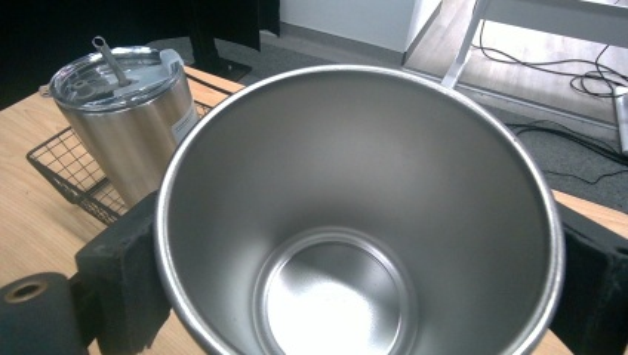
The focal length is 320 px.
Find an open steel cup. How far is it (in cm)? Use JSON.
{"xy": [363, 215], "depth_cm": 11.1}
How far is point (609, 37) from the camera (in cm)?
143.1
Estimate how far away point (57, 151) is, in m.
0.41
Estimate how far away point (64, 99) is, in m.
0.21
